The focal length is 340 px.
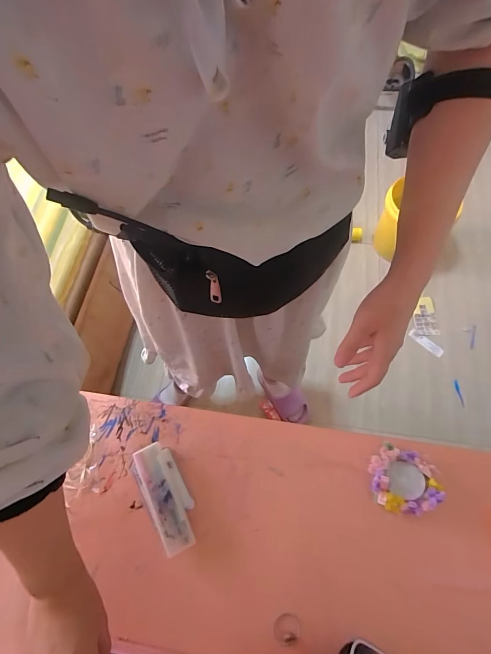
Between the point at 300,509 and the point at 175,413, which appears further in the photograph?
the point at 175,413

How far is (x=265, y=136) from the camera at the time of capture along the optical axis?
0.943 feet

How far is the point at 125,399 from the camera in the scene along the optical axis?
0.536m

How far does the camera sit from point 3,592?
0.451 metres

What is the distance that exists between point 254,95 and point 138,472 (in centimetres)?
46.4

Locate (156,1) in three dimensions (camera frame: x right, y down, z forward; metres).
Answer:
(-0.041, -0.152, 0.160)

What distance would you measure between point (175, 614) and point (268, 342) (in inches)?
16.71

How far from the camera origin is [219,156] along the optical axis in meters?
0.284

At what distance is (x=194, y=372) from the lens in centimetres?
71.1

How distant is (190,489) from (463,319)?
129.0cm

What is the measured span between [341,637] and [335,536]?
0.105 m

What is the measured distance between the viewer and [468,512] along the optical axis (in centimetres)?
46.0

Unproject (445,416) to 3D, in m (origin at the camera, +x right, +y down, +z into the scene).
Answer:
(0.695, 0.311, 1.193)

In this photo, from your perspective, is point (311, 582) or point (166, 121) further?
point (311, 582)

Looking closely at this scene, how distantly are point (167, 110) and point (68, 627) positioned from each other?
0.439 meters

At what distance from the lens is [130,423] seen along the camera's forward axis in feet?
1.713

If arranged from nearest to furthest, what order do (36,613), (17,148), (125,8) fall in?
(125,8), (17,148), (36,613)

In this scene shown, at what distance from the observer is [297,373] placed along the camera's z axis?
0.794m

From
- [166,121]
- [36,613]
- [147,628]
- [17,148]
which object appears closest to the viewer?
[17,148]

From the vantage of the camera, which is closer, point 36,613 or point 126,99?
point 126,99

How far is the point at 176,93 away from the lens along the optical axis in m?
0.201

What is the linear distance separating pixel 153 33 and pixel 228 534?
1.716 ft

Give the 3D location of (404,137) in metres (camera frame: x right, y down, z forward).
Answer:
(0.165, -0.197, 0.356)
